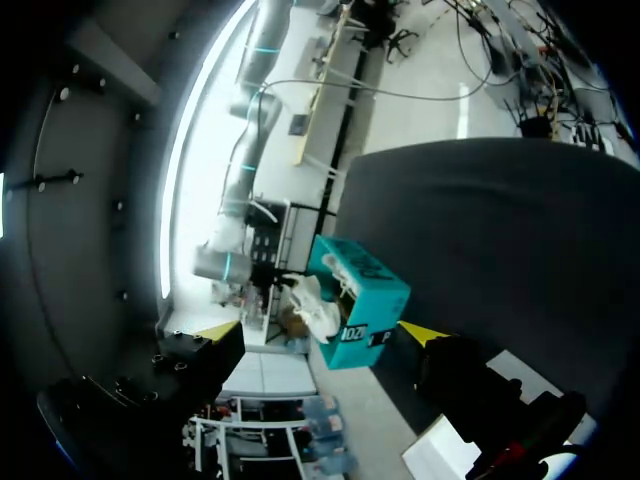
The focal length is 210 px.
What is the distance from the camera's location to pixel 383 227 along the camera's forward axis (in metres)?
0.67

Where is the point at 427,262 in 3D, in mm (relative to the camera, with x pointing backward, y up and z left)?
(-470, -40, -259)

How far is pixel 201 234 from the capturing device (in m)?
2.96

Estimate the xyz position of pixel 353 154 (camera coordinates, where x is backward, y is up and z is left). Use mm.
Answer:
(-2806, 1312, -461)

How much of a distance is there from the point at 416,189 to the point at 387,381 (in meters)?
0.56

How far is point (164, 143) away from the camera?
2108mm

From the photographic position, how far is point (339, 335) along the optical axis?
68.8 cm

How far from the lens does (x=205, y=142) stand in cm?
252.5

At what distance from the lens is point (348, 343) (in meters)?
0.50

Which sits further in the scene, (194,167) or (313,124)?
(313,124)

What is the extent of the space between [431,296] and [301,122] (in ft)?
9.60

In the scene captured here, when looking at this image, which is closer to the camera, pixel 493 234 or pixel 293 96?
pixel 493 234

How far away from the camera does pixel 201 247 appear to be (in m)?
0.54

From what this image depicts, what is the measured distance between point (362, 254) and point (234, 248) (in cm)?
40.7

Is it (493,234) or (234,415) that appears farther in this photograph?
(234,415)

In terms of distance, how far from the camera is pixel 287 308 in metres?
3.65

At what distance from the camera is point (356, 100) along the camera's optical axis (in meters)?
2.92

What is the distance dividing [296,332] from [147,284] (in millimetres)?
2659

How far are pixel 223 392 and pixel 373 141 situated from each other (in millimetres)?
3820

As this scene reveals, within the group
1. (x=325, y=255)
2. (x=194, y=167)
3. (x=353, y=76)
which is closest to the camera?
(x=325, y=255)

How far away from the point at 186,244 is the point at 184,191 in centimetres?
86.0

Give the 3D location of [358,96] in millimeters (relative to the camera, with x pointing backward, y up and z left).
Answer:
(-2853, 2505, -622)

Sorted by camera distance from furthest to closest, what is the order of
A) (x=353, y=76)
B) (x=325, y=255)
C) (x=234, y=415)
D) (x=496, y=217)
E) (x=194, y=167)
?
1. (x=353, y=76)
2. (x=194, y=167)
3. (x=234, y=415)
4. (x=325, y=255)
5. (x=496, y=217)
